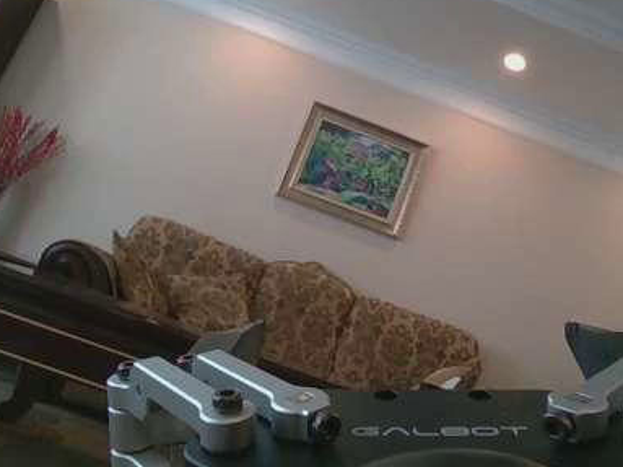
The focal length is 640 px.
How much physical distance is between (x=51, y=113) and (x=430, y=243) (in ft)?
7.72

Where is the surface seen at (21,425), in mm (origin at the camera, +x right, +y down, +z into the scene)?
(-965, 642, 2303)

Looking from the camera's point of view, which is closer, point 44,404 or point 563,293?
point 44,404

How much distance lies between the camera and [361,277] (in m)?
3.75

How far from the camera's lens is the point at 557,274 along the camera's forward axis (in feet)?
12.44

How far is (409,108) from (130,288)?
2.02 m

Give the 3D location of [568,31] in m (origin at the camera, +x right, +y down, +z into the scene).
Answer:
(1.298, -1.021, 3.025)

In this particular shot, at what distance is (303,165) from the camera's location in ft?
12.61

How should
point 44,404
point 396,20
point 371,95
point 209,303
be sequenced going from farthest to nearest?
point 371,95, point 396,20, point 209,303, point 44,404

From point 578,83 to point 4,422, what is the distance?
3.17 meters

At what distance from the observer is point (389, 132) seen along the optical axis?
388.0 cm

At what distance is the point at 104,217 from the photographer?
3741 millimetres

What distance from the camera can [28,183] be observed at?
3767 millimetres

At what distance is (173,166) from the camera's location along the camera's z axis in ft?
12.53

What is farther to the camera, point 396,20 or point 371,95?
point 371,95

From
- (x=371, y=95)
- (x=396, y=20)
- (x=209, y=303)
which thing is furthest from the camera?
(x=371, y=95)

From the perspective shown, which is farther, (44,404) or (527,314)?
(527,314)

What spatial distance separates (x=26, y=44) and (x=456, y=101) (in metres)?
2.63

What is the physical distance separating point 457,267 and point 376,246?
50.8 centimetres

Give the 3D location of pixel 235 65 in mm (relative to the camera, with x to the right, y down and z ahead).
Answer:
(-466, -1040, 3947)

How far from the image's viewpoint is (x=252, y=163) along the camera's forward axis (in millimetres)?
3842

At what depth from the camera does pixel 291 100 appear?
392.4 centimetres

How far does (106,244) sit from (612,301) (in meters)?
3.01
